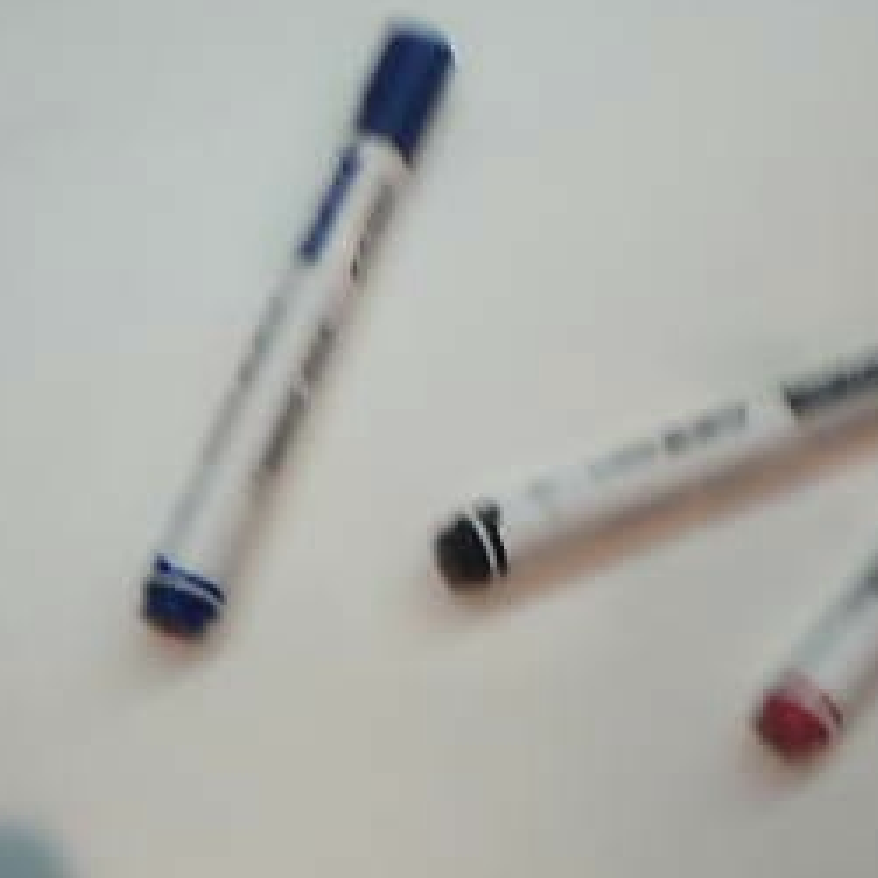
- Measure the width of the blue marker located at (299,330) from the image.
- 1.7 centimeters
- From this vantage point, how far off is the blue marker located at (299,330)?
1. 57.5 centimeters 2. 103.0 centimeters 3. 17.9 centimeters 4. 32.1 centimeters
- 4
